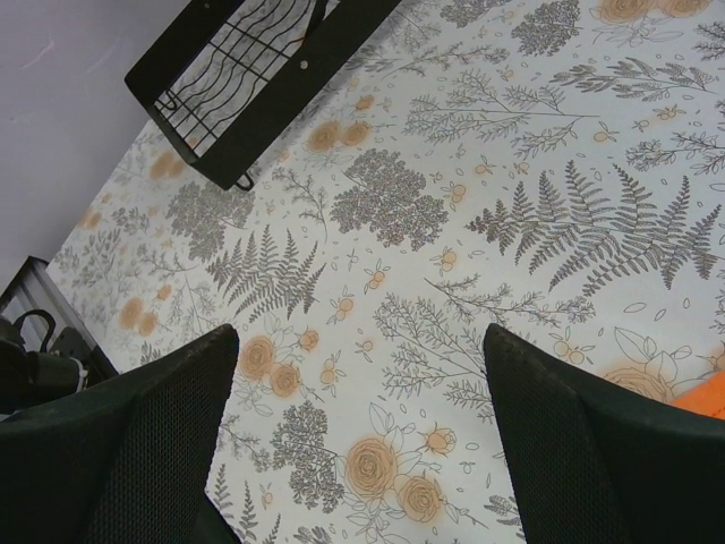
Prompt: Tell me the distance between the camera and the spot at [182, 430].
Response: 105 mm

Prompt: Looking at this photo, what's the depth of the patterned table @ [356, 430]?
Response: 327 mm

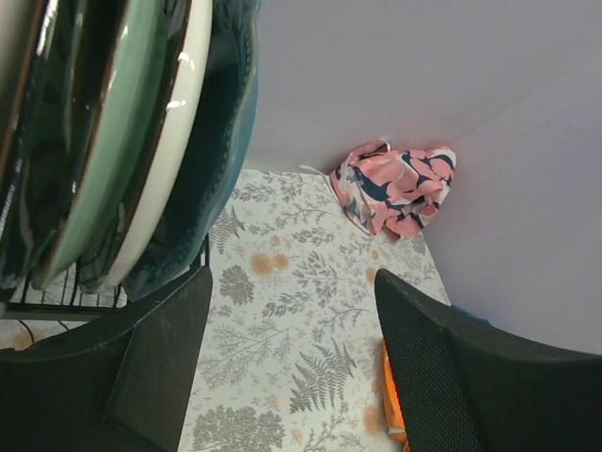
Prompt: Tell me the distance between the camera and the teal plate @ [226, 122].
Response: 154 mm

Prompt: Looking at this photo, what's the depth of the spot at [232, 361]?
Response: 503 mm

